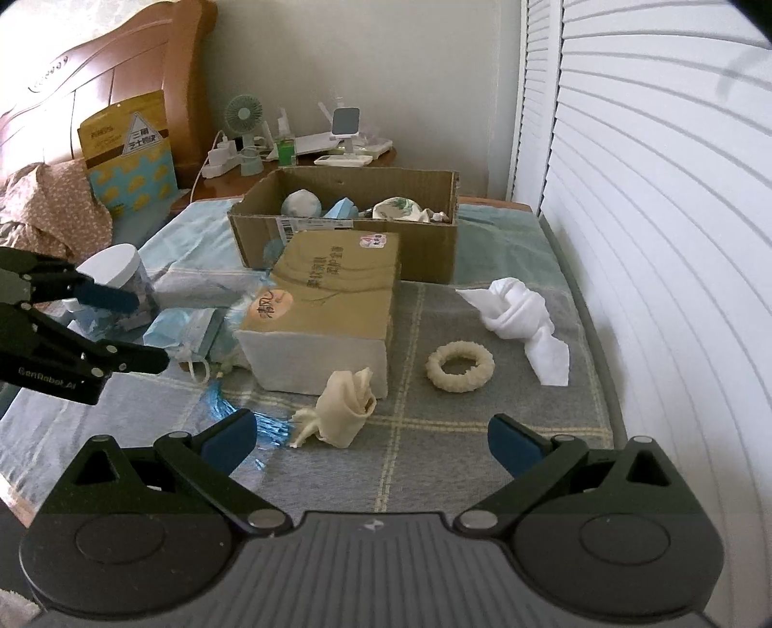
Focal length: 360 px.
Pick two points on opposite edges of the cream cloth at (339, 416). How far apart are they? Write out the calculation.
True size ≈ 3.2 cm
Opposite edges: (318, 397), (357, 433)
Size in the image = √((357 - 318)² + (433 - 397)²) = 53 px
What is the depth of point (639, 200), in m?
0.215
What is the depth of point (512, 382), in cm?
24.7
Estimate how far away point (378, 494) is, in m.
0.194
